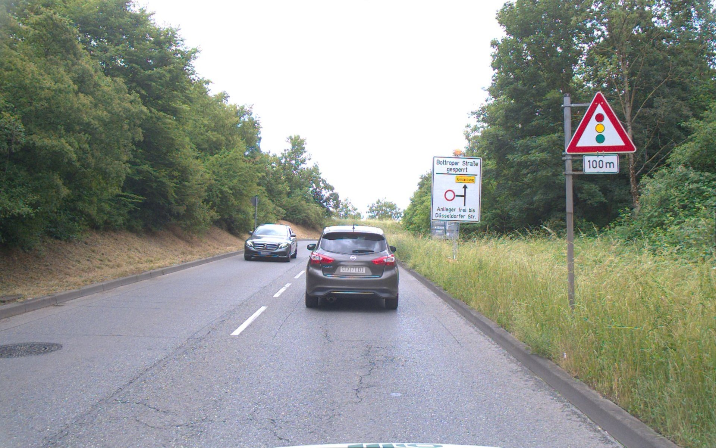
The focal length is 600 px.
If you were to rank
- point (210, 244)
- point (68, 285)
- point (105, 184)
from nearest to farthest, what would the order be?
point (68, 285) → point (105, 184) → point (210, 244)

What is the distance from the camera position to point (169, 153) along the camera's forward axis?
2384cm

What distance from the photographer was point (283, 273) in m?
18.8

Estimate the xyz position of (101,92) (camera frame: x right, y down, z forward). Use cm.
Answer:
(-618, -287, 1418)

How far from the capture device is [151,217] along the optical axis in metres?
23.4

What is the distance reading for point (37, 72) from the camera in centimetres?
1197

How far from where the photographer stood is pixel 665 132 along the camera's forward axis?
84.8 feet

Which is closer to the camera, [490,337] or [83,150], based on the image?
[490,337]

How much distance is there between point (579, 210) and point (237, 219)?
850 inches

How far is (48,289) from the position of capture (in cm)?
1171

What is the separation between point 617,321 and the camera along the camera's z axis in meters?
5.53

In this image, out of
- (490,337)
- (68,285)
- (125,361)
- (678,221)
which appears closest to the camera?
(125,361)

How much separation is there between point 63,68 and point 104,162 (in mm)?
2131

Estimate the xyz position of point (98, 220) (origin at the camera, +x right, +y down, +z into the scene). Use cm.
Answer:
(-836, -1, 1898)

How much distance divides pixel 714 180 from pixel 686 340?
16.5 meters

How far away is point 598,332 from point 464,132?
4009cm

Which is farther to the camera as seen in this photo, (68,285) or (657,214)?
(657,214)

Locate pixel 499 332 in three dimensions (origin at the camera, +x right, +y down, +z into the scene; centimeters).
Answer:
(188, 148, 833)

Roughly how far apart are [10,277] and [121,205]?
30.0 feet

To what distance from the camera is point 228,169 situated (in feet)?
105

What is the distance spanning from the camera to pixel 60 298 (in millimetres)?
10939

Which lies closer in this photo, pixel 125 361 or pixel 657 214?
pixel 125 361

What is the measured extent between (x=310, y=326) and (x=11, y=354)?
13.2 feet
